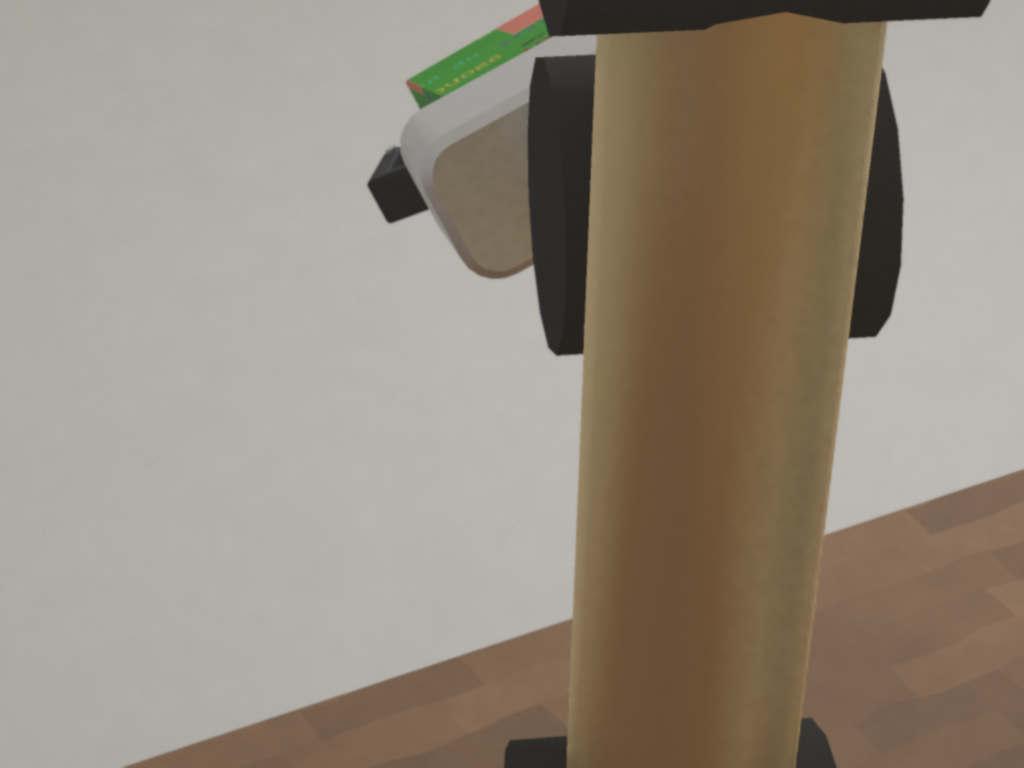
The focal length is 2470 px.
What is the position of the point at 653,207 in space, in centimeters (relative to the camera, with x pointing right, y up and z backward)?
(3.3, 4.1, -57.9)

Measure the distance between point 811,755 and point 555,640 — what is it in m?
0.318

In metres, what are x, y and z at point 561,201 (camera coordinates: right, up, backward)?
(0.014, 0.050, -0.682)

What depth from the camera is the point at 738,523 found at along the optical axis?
2.068 ft

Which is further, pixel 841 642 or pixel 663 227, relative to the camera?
pixel 841 642

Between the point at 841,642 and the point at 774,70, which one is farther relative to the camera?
the point at 841,642

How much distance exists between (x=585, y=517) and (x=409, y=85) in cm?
36.0

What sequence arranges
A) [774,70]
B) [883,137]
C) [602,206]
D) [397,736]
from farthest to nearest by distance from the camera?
[397,736] → [883,137] → [602,206] → [774,70]

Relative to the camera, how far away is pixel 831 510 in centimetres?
219.3

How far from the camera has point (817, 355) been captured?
60.9cm

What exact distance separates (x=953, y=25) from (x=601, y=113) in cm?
253.9

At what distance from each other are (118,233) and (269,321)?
0.807 ft

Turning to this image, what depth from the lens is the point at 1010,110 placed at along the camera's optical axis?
2850 mm

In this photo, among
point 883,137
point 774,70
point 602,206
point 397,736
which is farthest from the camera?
point 397,736

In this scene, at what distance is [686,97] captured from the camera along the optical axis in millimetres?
557

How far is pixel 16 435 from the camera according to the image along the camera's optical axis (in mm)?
2284

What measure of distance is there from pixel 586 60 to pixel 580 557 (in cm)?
14.2

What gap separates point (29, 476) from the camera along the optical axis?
2.230 metres

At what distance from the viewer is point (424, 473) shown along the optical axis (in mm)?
2237

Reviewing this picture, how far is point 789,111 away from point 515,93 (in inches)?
10.86

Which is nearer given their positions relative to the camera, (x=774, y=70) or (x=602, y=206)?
(x=774, y=70)

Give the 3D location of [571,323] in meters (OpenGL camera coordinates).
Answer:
(0.017, 0.017, -0.694)

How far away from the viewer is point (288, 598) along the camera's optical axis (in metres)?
2.084
